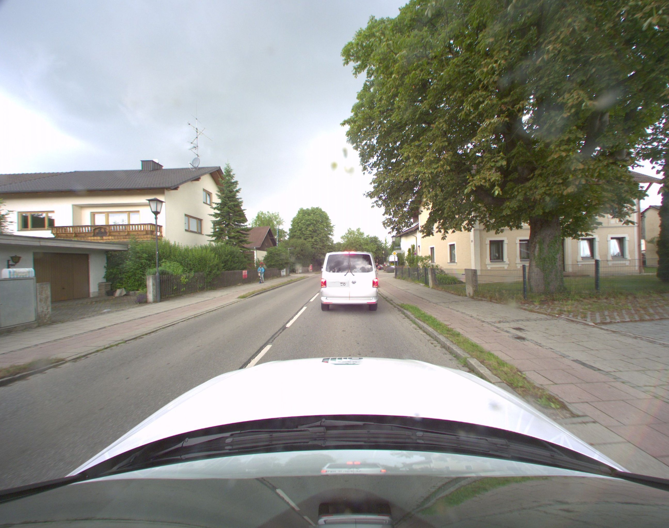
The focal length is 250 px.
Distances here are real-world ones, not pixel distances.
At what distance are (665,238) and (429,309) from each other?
36.1 ft

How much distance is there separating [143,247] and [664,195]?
24.6 m

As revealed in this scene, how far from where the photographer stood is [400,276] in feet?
75.6

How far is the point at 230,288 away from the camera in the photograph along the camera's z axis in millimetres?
16113

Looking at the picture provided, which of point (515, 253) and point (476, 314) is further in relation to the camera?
point (515, 253)

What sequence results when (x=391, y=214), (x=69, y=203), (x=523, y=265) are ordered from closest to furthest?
(x=523, y=265) → (x=391, y=214) → (x=69, y=203)

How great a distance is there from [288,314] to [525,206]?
810cm

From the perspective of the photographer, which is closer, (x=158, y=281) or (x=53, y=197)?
(x=158, y=281)

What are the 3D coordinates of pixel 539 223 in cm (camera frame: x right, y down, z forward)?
(654, -126, 817)

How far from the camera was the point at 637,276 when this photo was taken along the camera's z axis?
1411cm

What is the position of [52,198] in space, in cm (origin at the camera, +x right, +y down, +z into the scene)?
(-1987, -435, 1735)

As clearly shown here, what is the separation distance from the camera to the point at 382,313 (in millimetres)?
7712

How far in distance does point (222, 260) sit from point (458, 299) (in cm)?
1565

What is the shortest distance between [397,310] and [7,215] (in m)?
22.7

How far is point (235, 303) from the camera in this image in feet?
34.3

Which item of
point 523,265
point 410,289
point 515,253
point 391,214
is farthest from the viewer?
point 515,253

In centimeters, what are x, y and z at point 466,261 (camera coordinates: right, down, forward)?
(860, -9, 1700)

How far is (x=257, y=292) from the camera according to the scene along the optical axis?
13454 millimetres

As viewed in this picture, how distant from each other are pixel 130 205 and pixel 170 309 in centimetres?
1371

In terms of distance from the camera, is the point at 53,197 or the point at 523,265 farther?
the point at 53,197

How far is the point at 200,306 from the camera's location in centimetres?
970

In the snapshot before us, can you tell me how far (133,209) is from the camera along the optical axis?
58.6 ft

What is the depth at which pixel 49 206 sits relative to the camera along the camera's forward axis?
57.0ft
